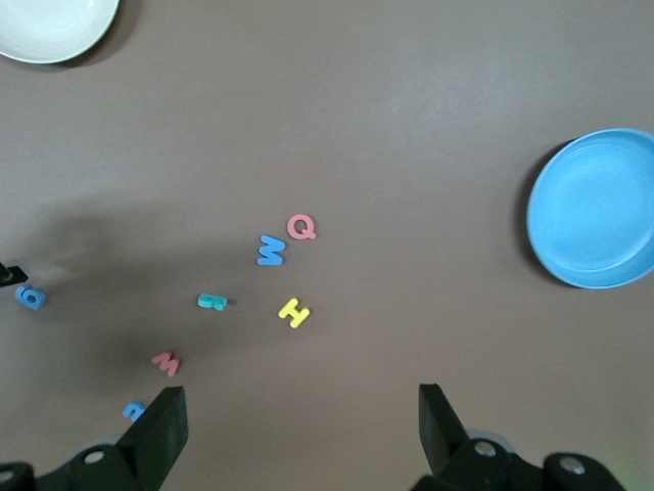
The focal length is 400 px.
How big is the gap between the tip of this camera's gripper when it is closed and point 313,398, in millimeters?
414

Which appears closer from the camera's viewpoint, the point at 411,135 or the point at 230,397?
the point at 411,135

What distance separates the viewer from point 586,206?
1.644 ft

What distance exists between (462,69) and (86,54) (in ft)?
1.48

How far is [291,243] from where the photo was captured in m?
0.51

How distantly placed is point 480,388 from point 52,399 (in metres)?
0.60

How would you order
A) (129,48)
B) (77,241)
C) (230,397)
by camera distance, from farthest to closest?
(230,397), (77,241), (129,48)

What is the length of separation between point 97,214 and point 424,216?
1.366 feet

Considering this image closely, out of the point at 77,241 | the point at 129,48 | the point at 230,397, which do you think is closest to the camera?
the point at 129,48

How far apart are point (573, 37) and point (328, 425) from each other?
1.935ft

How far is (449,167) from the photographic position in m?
0.49

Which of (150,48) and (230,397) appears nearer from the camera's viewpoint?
(150,48)

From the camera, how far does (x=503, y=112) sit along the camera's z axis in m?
0.48

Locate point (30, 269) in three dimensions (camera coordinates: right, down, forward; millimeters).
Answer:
(-390, 29, 511)

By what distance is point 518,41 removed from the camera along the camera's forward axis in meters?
0.47

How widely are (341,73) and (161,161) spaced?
0.806ft

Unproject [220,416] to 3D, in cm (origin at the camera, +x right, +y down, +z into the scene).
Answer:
(-15.3, 23.8, 55.2)

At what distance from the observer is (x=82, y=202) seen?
1.627 ft

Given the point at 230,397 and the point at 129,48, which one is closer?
the point at 129,48

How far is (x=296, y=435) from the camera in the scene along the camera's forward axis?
22.03 inches

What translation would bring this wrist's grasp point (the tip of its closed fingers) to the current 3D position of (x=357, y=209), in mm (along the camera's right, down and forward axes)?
(46, -108, 339)

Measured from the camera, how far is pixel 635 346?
1.777 ft

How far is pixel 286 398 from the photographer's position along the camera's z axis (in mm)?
548

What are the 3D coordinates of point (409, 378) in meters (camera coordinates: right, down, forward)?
(0.111, 0.182, 0.546)

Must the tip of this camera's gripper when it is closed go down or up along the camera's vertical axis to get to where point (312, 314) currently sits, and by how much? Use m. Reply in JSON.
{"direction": "down", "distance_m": 0.030}

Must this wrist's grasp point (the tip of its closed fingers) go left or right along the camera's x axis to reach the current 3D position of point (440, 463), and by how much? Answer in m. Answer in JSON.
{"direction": "right", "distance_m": 0.045}

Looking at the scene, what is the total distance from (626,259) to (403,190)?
30.7 centimetres
